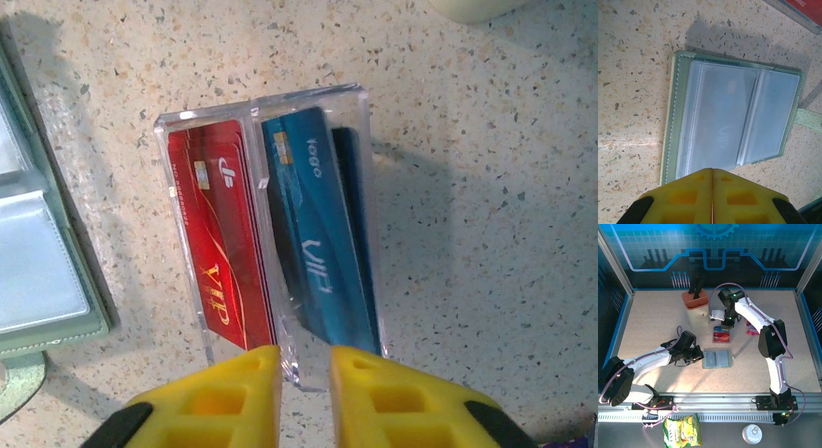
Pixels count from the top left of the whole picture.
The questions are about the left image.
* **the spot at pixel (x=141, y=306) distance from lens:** 18.5 centimetres
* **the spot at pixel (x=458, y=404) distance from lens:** 6.2 centimetres
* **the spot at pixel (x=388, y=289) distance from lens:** 18.6 centimetres
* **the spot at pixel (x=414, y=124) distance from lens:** 16.5 centimetres
